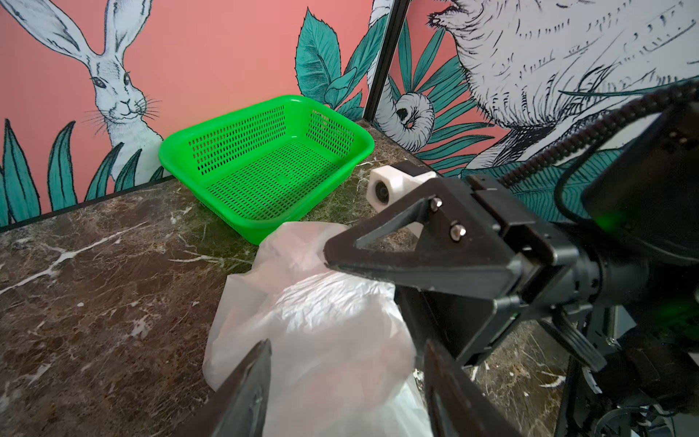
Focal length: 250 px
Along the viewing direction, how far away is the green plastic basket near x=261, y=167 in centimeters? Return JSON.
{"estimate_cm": 56}
